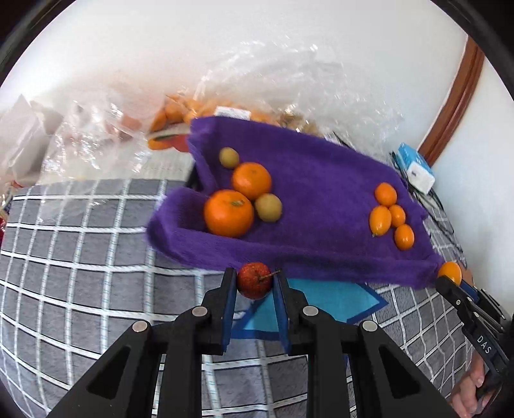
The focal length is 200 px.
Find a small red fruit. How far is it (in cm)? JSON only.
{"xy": [254, 280], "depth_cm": 11.6}
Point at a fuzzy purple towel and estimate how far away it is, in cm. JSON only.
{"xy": [321, 192], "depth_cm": 24.6}
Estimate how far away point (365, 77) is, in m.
0.302
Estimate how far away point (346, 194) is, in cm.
25.7
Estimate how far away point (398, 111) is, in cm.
36.5
